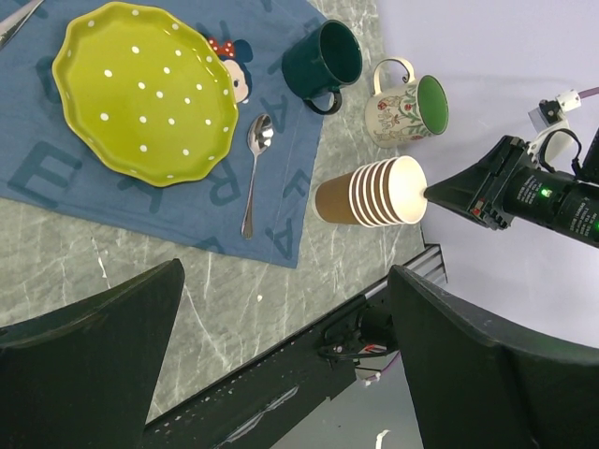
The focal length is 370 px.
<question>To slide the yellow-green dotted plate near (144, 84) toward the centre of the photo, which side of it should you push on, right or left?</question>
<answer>left</answer>
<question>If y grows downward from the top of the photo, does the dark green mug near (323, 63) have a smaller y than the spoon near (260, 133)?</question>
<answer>yes</answer>
